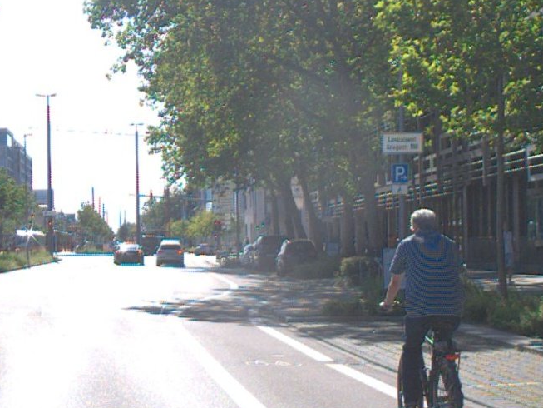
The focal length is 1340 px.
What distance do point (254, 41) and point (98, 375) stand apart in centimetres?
2969

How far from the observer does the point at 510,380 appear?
15.7m

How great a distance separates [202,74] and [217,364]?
102 ft

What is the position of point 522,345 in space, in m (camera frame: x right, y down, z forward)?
(3.54, 1.93, 19.64)

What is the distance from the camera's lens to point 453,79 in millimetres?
26253

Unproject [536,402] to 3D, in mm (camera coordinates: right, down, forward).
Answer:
(2580, 1857, 13545)

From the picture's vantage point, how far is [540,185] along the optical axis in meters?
47.2

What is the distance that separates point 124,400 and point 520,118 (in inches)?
479

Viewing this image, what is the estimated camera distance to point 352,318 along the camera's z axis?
1080 inches

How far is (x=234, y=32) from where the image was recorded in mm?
43651

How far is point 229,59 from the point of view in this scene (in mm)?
43378

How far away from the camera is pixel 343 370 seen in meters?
17.4

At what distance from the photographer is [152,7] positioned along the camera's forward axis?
4705 cm

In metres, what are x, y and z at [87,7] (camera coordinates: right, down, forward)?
(-6.52, -6.64, 47.58)

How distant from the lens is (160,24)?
44.6m
